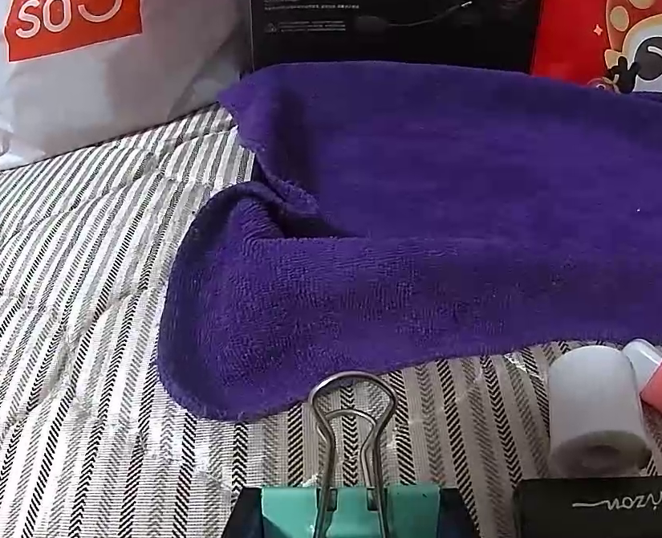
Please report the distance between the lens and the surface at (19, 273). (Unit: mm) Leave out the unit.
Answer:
204
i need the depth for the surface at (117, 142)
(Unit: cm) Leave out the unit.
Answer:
31.3
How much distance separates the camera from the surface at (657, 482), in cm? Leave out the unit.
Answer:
10.6
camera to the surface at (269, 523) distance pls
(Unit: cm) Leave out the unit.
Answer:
9.9
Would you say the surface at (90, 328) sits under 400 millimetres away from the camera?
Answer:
yes
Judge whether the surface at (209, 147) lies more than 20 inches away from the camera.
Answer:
no
